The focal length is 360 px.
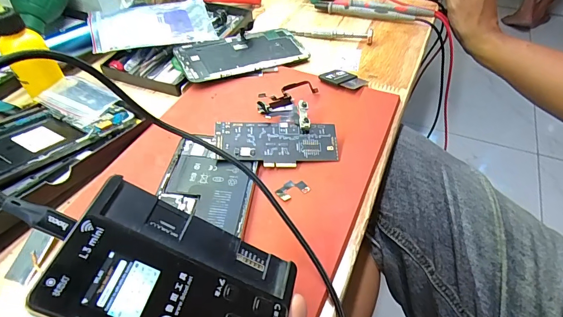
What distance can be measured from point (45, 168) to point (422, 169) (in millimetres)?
332

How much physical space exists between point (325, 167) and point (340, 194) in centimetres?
2.8

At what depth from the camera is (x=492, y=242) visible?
0.349 metres

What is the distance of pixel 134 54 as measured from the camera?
384 millimetres

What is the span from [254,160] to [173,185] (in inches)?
2.51

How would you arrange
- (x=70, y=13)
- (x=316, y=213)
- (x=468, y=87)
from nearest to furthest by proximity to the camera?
(x=316, y=213), (x=70, y=13), (x=468, y=87)

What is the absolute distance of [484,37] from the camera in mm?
476

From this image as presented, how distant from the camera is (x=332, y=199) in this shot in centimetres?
26.4

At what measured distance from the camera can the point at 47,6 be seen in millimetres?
429

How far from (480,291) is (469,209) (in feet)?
0.250

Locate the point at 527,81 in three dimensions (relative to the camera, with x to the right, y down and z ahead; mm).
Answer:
(311, -98, 451)

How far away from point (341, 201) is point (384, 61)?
0.204 m

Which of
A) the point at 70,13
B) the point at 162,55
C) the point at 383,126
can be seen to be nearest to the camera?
the point at 383,126

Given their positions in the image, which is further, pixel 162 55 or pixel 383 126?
pixel 162 55

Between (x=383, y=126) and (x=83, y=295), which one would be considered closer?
(x=83, y=295)

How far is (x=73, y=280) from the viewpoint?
0.140m

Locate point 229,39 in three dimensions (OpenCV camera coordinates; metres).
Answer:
(-0.059, -0.136, 0.406)

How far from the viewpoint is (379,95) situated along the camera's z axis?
0.348 m

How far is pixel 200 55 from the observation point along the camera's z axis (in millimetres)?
380

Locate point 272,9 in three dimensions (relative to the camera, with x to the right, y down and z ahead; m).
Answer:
(-0.013, -0.203, 0.487)

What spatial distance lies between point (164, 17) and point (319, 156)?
0.862ft

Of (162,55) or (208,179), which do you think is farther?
(162,55)

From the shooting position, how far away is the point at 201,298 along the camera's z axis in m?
0.161
